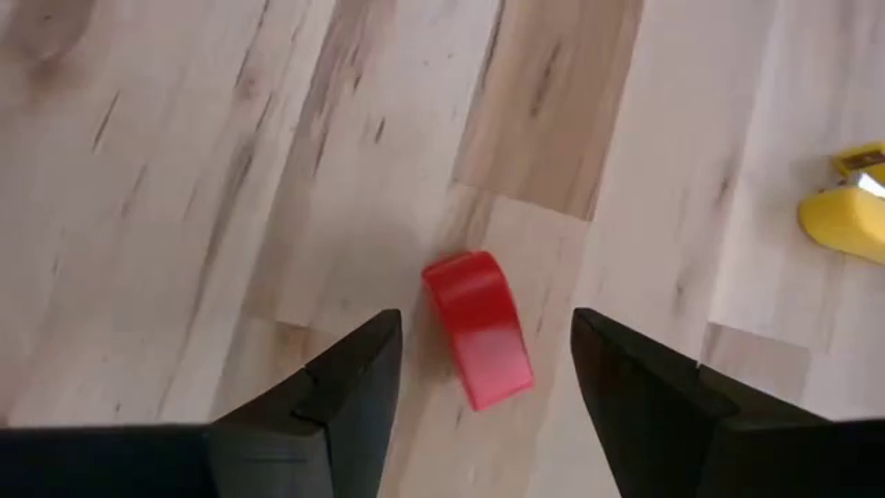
Query: Which ways, and how much each, should the gripper shift so its fingertips land on the small yellow stapler?
(A) left by 0.101 metres, down by 0.020 metres, forward by 0.028 metres
(B) right by 0.101 metres, down by 0.020 metres, forward by 0.028 metres
(C) right by 0.101 metres, up by 0.020 metres, forward by 0.028 metres
(D) left by 0.101 metres, up by 0.020 metres, forward by 0.028 metres
Result: (C) right by 0.101 metres, up by 0.020 metres, forward by 0.028 metres
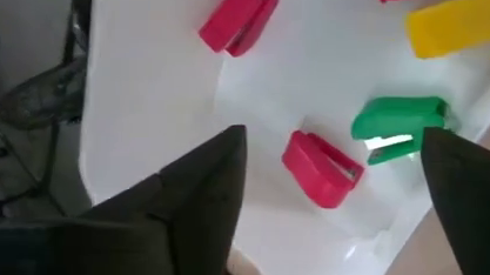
Query: Which ways, and how much each, should the gripper shift so its fingertips land on the small red plastic staple remover at column 232, row 28?
(A) right by 0.044 metres, up by 0.018 metres, forward by 0.087 metres
(B) left by 0.044 metres, up by 0.018 metres, forward by 0.087 metres
Result: (B) left by 0.044 metres, up by 0.018 metres, forward by 0.087 metres
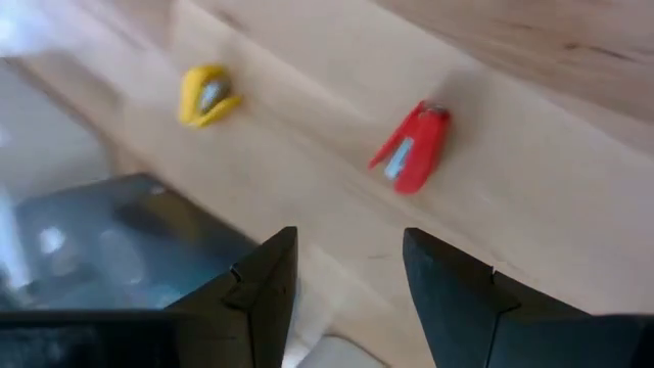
Query: Which ways, and how much each, should the gripper shift so its fingertips land on the small red plastic staple remover?
(A) right by 0.026 metres, down by 0.027 metres, forward by 0.041 metres
(B) left by 0.026 metres, up by 0.027 metres, forward by 0.041 metres
(C) left by 0.026 metres, down by 0.027 metres, forward by 0.041 metres
(D) right by 0.026 metres, up by 0.027 metres, forward by 0.041 metres
Result: (D) right by 0.026 metres, up by 0.027 metres, forward by 0.041 metres
